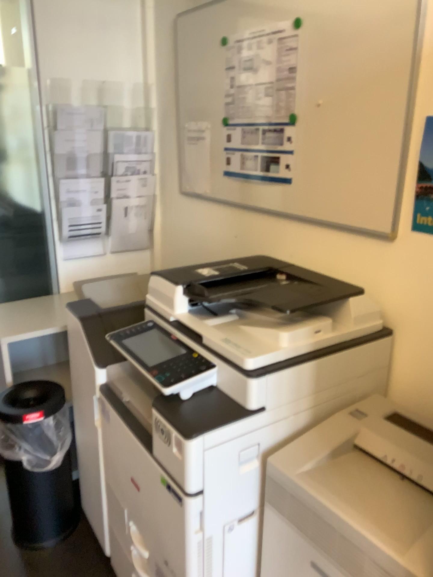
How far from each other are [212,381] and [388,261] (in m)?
0.61

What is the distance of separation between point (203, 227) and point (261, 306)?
0.98 metres

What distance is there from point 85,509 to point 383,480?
1348 millimetres

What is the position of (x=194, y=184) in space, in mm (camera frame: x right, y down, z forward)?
(-100, -450, 2201)

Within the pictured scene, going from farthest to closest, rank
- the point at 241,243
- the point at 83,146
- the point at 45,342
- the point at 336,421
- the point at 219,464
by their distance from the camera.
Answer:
the point at 45,342 → the point at 83,146 → the point at 241,243 → the point at 336,421 → the point at 219,464

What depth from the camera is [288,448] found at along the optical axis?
44.9 inches

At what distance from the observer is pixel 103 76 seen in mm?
2217

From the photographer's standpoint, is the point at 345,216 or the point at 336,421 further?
the point at 345,216

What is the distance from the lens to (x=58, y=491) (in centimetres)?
188

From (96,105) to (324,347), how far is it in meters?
1.63

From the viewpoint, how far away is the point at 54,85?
213cm

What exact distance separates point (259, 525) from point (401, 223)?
34.9 inches

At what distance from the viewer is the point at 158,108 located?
7.64 ft

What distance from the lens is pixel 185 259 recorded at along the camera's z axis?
2406 millimetres

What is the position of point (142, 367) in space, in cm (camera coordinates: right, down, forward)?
(-23, 27, 152)

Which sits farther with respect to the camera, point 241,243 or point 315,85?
point 241,243

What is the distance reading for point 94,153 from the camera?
2207 millimetres

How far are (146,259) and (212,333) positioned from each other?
4.54 ft

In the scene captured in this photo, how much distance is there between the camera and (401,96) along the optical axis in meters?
1.22

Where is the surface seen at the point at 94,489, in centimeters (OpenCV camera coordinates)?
(-47, 81, 186)

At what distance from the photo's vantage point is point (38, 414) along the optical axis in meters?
1.72

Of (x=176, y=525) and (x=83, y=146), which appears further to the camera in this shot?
(x=83, y=146)

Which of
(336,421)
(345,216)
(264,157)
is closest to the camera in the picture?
(336,421)
